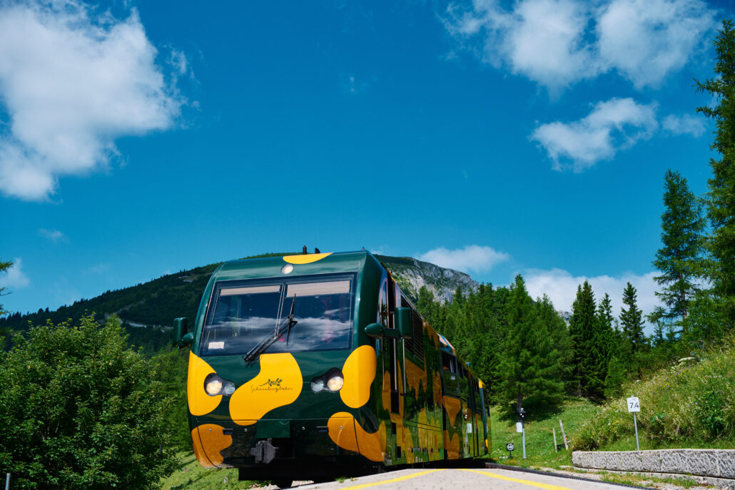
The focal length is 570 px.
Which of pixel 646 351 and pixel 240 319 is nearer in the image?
pixel 240 319

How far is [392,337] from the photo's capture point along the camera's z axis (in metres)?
8.35

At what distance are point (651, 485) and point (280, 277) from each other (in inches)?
295

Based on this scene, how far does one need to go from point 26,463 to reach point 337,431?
89.6ft

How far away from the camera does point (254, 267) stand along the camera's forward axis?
357 inches

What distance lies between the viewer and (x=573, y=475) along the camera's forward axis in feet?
47.2

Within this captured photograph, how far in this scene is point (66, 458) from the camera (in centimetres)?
3000

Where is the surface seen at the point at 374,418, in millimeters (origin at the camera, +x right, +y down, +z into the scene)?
(95, 2418, 7910)

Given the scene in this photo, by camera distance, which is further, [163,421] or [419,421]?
[163,421]

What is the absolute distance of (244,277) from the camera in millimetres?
8906

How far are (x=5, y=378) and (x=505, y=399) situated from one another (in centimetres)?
4466

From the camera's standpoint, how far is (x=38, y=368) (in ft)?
105

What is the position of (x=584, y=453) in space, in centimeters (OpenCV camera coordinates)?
(691, 667, 1811)

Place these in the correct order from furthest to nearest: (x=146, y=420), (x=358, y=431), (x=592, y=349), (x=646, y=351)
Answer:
(x=592, y=349) → (x=646, y=351) → (x=146, y=420) → (x=358, y=431)

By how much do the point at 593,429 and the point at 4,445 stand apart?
27677 mm

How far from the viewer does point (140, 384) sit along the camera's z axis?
118 ft

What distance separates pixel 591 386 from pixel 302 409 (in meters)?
70.4

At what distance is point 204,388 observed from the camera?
319 inches

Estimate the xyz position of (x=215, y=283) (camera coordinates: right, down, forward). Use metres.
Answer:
(-2.41, 0.61, 8.98)

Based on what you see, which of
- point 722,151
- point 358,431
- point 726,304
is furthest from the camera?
point 722,151

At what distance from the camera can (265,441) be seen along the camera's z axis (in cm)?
777

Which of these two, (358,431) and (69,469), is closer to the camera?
(358,431)

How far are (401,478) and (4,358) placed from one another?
35549 mm
